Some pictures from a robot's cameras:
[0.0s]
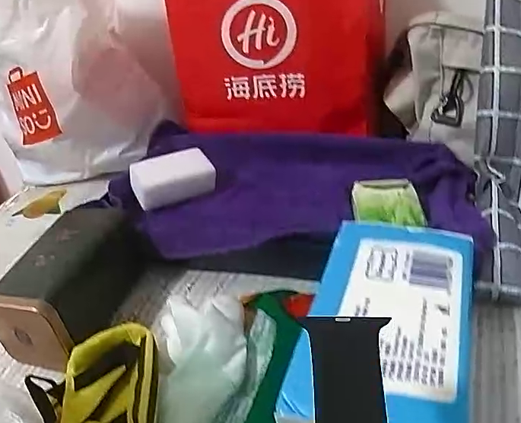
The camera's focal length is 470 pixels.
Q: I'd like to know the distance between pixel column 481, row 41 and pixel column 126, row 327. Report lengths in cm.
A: From pixel column 481, row 41 to pixel column 126, row 327 it is 41 cm.
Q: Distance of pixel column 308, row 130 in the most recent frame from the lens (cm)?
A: Along the camera's viewing axis, pixel column 308, row 130 in the most recent frame is 53 cm out.
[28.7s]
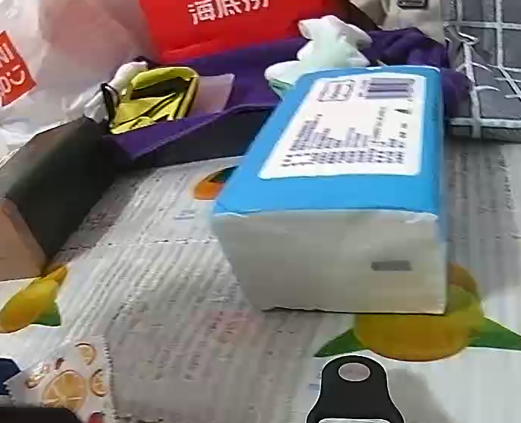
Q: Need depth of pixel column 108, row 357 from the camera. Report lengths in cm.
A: Relative to the camera, pixel column 108, row 357 sits at a depth of 21 cm.
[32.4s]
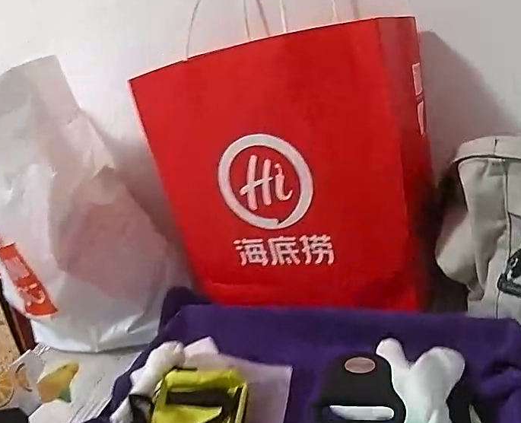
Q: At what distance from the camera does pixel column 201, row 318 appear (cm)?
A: In camera coordinates, pixel column 201, row 318 has a depth of 46 cm.
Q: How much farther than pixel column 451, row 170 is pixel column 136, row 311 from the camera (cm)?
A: Measured from the camera, pixel column 136, row 311 sits behind pixel column 451, row 170 by 10 cm.
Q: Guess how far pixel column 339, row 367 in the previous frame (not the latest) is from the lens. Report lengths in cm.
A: Along the camera's viewing axis, pixel column 339, row 367 in the previous frame (not the latest) is 14 cm out.
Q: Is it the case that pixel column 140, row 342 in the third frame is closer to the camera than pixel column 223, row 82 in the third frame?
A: No
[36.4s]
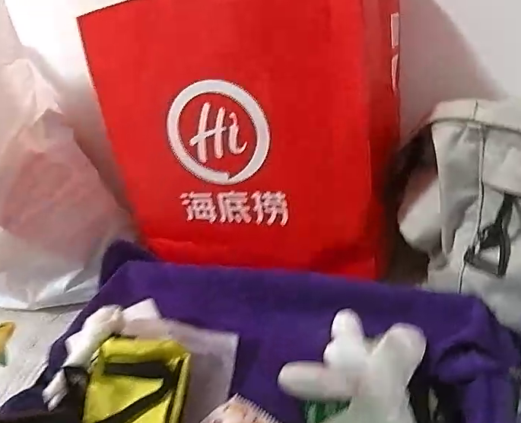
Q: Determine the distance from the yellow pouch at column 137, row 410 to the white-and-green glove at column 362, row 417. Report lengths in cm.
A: The distance from the yellow pouch at column 137, row 410 to the white-and-green glove at column 362, row 417 is 16 cm.
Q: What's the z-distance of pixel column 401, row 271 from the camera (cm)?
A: Pixel column 401, row 271 appears at a camera distance of 42 cm.
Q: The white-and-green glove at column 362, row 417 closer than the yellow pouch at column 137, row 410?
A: Yes
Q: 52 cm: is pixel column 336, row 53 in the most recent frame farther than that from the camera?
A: No
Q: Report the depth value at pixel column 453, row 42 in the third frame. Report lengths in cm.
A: The camera is separated from pixel column 453, row 42 in the third frame by 39 cm.
